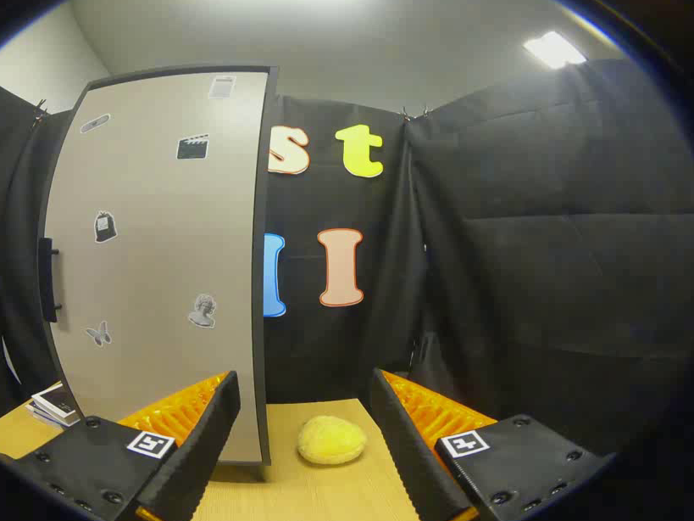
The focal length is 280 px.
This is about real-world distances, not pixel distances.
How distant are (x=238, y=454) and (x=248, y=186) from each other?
20.29 inches

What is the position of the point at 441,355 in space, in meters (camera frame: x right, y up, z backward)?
(0.290, -0.317, -0.734)

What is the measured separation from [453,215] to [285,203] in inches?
22.24

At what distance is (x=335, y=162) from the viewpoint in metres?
0.98

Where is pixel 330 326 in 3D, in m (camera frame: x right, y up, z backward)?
(-0.061, -0.287, -1.019)

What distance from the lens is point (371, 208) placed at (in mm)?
1048

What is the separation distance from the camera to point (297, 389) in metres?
0.99

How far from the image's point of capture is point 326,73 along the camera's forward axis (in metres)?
1.13

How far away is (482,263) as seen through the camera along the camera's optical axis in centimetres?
67.4

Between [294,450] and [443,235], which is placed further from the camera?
[443,235]

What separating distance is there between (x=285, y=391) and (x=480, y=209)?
102.8cm

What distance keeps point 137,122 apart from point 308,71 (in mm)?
1217

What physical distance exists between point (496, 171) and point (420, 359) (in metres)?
0.68

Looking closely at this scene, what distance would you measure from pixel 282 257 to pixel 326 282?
0.636ft

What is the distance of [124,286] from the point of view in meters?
0.28

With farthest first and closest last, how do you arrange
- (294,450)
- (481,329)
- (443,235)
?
1. (443,235)
2. (481,329)
3. (294,450)

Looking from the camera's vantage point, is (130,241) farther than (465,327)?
No

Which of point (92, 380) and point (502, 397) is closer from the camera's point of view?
point (92, 380)

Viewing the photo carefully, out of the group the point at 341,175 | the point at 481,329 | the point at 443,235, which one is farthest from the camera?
the point at 341,175

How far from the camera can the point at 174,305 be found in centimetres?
31.2

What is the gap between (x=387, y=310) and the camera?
999 millimetres

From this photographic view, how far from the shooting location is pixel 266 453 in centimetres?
35.5

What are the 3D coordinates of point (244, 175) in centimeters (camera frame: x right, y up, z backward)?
(-13.8, 13.5, -33.8)
